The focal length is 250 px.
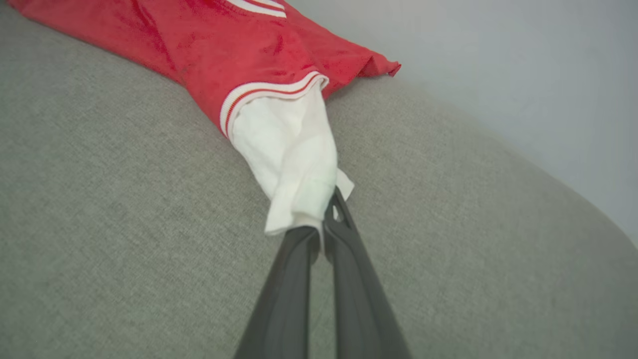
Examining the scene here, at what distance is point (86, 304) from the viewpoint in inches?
4.65

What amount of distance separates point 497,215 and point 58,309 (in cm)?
31.0

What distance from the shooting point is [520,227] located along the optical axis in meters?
0.213

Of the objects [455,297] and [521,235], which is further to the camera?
[521,235]

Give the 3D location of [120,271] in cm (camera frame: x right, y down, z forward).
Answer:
(-10.7, 5.2, 12.7)

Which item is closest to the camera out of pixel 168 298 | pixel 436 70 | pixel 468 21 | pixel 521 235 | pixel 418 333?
pixel 168 298

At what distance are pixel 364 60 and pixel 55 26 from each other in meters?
0.270

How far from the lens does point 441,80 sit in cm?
39.8

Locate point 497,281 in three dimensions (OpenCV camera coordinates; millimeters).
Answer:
(138, 80, 180)

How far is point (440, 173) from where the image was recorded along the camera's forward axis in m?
0.216

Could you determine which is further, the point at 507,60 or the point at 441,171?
the point at 507,60

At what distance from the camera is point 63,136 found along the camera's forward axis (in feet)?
0.495

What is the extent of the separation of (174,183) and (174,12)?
0.148m

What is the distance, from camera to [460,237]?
0.621 ft

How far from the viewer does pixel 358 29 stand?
1.336ft

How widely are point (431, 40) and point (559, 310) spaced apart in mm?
365

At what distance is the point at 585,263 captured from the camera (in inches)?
8.52

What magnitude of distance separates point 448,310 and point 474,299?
0.081 ft

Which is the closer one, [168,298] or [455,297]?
[168,298]

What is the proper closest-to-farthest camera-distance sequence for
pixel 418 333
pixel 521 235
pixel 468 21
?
pixel 418 333 → pixel 521 235 → pixel 468 21

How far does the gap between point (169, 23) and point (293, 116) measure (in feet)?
0.468

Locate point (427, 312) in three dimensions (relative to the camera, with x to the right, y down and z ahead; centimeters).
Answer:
(7.2, 8.9, 15.6)

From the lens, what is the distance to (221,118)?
5.85 inches
